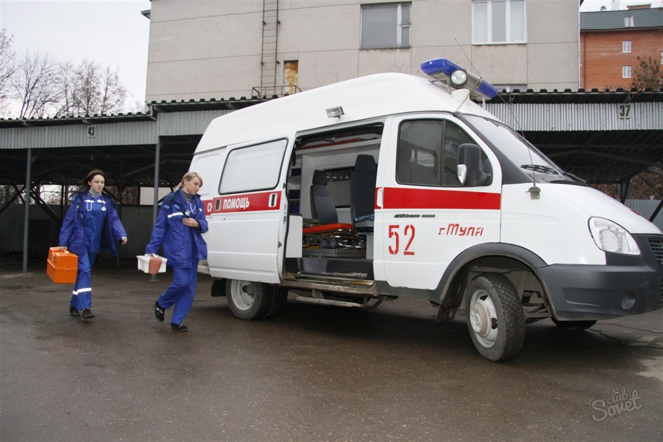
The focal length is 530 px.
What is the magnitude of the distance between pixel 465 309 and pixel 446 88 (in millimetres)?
2252

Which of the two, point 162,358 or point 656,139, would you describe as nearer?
point 162,358

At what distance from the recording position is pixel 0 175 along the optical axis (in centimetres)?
2100

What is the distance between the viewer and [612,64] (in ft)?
163

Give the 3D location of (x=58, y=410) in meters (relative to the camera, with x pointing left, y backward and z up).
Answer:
(1.81, -3.53, -1.25)

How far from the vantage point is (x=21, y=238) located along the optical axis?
2244cm

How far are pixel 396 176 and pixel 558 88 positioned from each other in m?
12.8

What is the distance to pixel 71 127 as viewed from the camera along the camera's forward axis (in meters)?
14.1

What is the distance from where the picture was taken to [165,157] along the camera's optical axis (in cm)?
1638

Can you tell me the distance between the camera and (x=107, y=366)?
4.56 meters

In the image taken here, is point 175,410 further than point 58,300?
No

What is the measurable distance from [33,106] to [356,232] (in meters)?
34.1

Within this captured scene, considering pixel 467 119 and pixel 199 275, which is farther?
pixel 199 275

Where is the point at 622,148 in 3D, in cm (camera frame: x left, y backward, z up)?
(-662, -1215, 164)

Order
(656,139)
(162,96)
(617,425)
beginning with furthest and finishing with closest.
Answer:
(162,96) > (656,139) > (617,425)

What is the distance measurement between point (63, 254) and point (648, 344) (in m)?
6.54

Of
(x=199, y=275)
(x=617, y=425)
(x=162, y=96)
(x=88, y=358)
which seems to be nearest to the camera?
(x=617, y=425)

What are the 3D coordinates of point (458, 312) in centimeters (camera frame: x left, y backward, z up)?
(-182, -766, -131)

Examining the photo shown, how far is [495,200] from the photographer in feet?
14.7

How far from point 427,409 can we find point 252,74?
1673 cm

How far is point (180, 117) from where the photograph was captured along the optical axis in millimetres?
12531

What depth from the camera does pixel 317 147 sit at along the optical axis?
775 cm

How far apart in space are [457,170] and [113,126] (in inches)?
445
